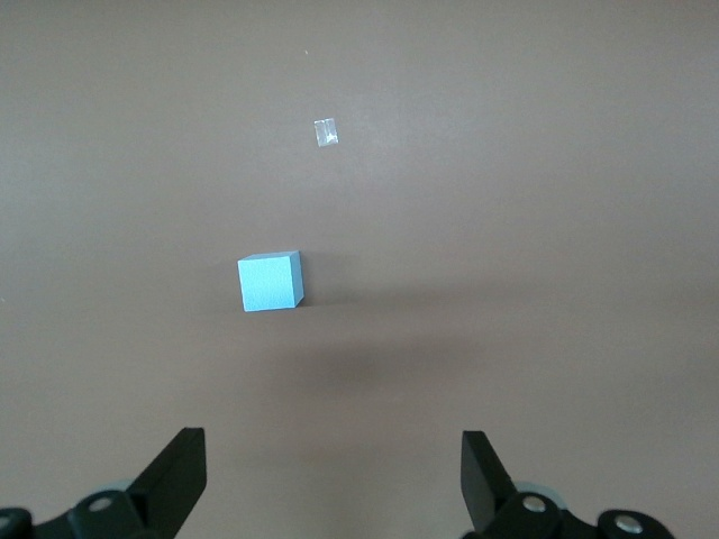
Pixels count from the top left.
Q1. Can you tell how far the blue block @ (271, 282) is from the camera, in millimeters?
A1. 496 millimeters

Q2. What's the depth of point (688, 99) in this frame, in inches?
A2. 19.4 inches

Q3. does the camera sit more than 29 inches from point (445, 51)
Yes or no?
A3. No

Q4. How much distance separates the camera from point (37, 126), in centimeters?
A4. 52.1 centimeters

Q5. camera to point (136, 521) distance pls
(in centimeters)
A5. 9.9 centimeters

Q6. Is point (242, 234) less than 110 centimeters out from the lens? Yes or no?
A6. Yes

